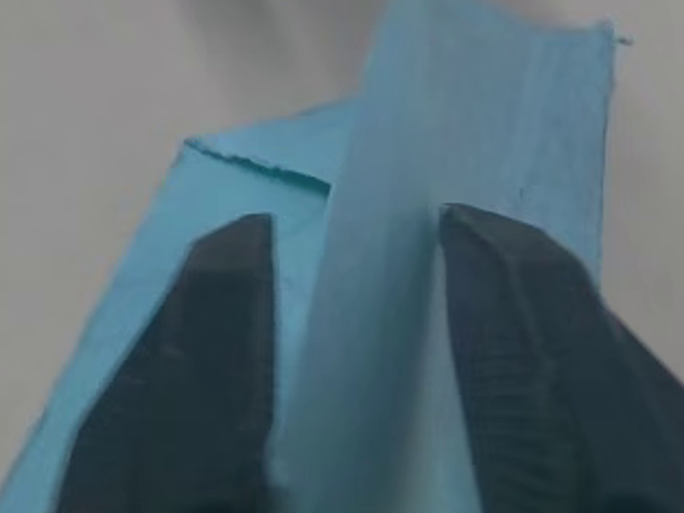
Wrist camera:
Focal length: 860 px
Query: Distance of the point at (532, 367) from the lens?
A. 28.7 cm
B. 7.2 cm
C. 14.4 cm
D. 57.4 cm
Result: B
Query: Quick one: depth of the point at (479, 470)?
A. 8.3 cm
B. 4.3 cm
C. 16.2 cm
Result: A
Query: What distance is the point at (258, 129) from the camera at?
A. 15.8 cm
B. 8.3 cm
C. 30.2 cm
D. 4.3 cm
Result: A
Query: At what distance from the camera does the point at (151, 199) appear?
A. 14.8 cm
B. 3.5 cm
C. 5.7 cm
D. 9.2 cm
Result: A
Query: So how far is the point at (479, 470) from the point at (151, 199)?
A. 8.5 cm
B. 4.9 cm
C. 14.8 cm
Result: A
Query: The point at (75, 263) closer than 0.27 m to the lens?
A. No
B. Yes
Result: B
